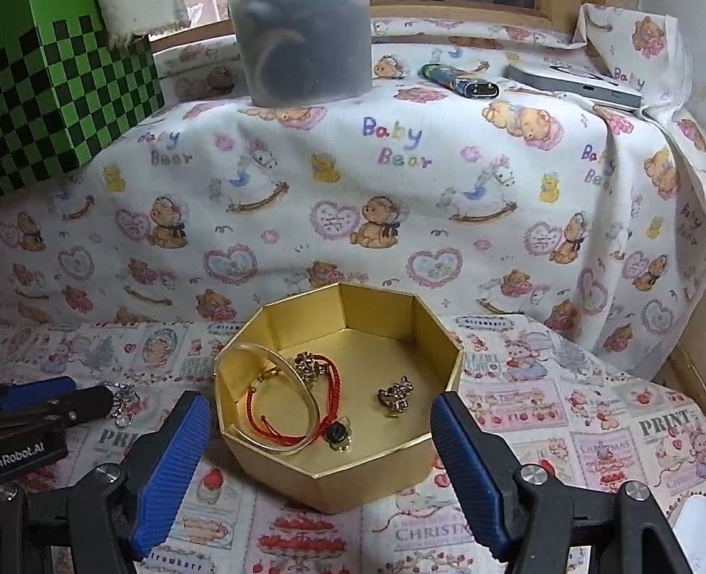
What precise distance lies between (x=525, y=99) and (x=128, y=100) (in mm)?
258

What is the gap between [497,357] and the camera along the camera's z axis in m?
0.234

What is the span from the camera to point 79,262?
0.780ft

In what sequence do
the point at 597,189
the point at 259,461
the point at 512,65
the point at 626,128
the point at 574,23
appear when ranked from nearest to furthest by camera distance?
the point at 259,461 < the point at 626,128 < the point at 597,189 < the point at 512,65 < the point at 574,23

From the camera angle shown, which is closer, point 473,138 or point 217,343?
point 473,138

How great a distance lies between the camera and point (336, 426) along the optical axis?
0.188m

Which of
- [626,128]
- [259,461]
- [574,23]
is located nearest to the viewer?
[259,461]

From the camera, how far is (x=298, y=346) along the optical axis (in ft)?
0.809

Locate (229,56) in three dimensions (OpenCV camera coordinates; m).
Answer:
(-0.093, -0.183, 0.252)

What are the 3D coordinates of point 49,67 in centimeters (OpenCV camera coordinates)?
(-15.8, -12.0, 13.0)

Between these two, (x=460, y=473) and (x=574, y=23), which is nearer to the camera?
(x=460, y=473)

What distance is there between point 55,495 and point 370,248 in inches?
8.17

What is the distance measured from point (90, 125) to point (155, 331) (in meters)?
0.159

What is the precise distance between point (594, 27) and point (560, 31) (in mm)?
49

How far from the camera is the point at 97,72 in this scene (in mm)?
174

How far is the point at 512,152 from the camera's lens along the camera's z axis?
187mm

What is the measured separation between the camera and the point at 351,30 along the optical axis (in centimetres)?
17.8

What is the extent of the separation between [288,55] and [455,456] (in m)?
0.199

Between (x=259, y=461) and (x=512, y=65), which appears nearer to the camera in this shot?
(x=259, y=461)

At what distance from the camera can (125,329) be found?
265mm

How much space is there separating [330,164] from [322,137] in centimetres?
1.6

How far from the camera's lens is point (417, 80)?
236 millimetres

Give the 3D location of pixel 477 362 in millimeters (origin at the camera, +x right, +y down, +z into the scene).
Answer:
(78, 47, 229)
